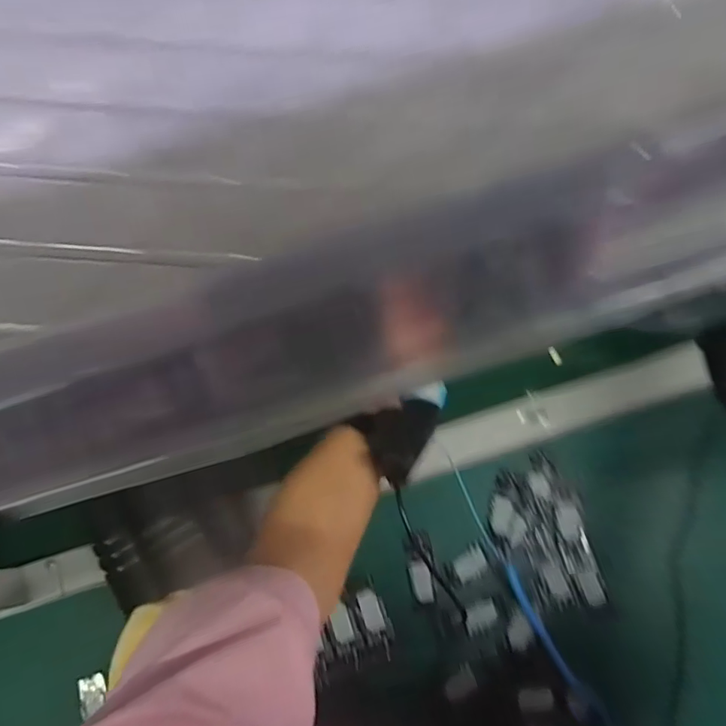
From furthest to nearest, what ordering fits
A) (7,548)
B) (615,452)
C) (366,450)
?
(7,548)
(615,452)
(366,450)

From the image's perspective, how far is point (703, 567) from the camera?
45.0 cm

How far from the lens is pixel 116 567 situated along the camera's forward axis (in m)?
0.521

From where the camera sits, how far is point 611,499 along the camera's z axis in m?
0.504

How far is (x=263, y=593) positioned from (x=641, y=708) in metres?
0.399

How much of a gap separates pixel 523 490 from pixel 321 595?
0.888 feet

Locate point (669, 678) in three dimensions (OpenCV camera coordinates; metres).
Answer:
(0.270, 0.278, 0.457)

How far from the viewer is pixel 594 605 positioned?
19.45 inches

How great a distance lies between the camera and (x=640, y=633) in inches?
18.72

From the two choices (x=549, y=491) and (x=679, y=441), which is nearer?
(x=679, y=441)

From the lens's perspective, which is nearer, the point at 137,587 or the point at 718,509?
the point at 718,509

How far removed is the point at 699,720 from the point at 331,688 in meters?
0.314

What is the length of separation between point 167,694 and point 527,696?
0.399m

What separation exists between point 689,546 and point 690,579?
0.029 m

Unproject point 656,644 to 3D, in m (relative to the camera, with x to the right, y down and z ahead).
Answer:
(0.264, 0.254, 0.468)

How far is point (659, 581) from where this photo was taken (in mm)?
474

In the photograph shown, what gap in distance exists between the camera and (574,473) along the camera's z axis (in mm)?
527

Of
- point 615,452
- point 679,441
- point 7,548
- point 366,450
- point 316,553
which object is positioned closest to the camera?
point 316,553

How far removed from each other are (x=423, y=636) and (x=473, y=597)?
0.197ft

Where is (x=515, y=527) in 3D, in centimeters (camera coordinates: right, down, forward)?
(15.2, 16.3, 51.6)

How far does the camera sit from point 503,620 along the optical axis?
49.6 centimetres

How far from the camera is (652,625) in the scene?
472mm
